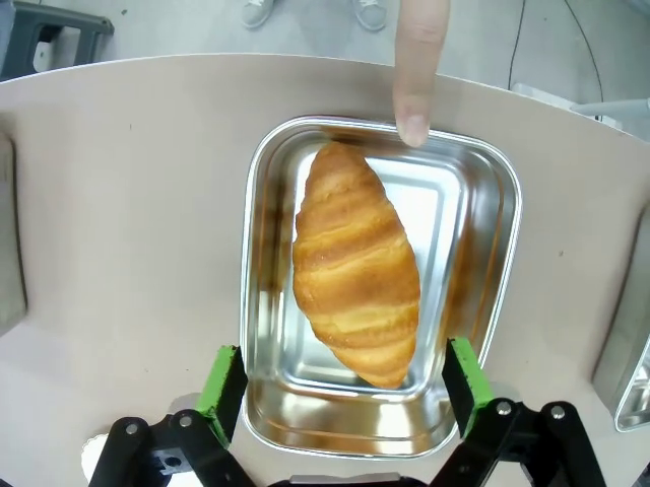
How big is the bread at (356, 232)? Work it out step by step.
Actual size ≈ 11.5 cm
Endpoints: (356, 148), (356, 371)
Apparent size = 371 − 148 = 223 px
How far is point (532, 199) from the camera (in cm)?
20.4
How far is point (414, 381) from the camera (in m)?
0.235
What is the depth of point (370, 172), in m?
0.173
